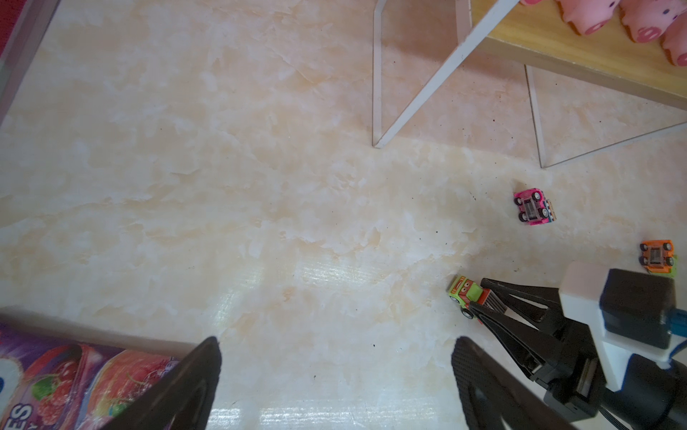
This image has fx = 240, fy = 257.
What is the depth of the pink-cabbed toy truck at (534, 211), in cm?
31.3
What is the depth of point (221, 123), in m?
0.27
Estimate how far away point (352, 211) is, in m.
0.29
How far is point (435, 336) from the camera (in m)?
0.28
